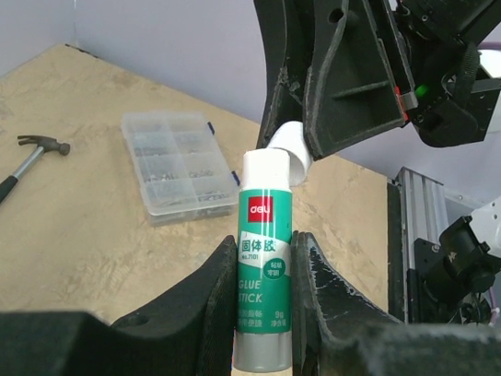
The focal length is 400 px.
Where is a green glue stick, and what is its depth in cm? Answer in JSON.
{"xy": [263, 339], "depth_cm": 4.1}
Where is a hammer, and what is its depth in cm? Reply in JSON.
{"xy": [47, 144], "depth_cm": 56.8}
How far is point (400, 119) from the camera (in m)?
0.209
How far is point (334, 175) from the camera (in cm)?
77.5
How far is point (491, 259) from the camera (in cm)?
54.2
